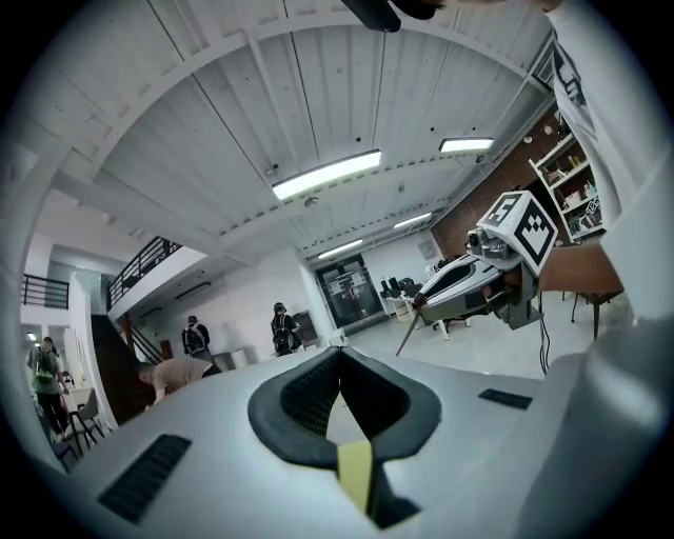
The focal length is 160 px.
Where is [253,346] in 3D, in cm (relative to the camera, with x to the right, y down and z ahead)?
(-186.3, 172.1, 304.8)

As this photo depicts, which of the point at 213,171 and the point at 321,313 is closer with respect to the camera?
the point at 213,171

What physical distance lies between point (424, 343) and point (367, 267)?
9.034ft

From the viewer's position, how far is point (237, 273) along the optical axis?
3378 mm

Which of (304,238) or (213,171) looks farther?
(304,238)

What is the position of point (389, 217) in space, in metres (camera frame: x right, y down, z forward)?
(1.434, -1.450, 4.236)

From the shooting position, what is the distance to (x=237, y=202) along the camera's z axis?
6.009 ft

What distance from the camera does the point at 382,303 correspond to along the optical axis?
4475 millimetres

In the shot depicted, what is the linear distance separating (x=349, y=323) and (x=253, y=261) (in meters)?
3.01

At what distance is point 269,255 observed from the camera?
3.46 m

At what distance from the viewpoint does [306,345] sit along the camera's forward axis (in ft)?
9.14

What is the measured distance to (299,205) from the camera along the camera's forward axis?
90.80 inches

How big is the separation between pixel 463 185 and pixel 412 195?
1845 mm

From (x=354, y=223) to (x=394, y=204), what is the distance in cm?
109.4

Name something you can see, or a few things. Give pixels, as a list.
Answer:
- spoon [412,326]

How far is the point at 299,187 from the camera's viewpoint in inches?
60.26

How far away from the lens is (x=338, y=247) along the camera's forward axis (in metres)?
3.88

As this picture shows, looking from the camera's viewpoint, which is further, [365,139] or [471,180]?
[471,180]
